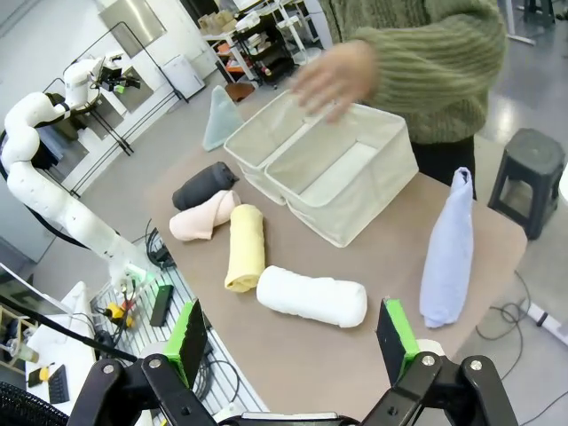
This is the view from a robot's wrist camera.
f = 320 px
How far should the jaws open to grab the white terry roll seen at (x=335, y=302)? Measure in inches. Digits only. 2.9
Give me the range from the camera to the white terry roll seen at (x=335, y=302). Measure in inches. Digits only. 21.4
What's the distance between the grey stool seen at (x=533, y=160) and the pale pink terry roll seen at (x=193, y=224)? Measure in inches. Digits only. 53.0
